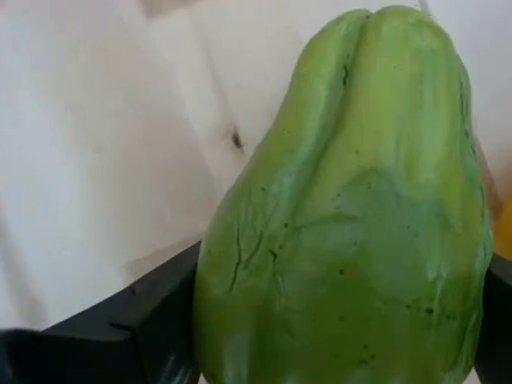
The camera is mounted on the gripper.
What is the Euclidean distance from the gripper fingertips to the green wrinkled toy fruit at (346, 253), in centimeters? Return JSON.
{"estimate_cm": 4.2}
